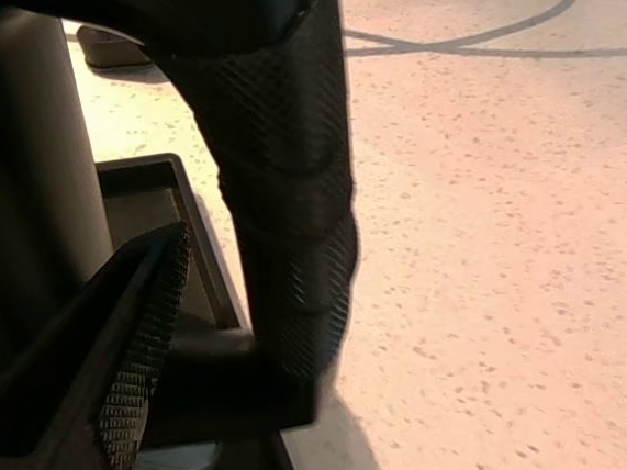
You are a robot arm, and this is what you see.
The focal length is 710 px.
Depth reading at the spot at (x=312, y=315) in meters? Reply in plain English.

I'd say 0.125 m.

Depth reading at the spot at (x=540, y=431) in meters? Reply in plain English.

I'd say 0.246 m.

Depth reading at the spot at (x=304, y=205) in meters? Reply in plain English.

I'd say 0.105 m.

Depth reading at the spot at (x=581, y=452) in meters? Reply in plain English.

I'd say 0.241 m.

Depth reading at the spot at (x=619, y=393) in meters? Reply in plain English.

I'd say 0.261 m.

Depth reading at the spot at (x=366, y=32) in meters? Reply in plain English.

I'd say 0.411 m.

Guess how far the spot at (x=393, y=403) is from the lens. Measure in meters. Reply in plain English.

The camera is 0.248 m from the spot at (x=393, y=403).

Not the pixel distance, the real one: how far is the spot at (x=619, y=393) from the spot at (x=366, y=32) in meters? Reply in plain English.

0.248 m or so.

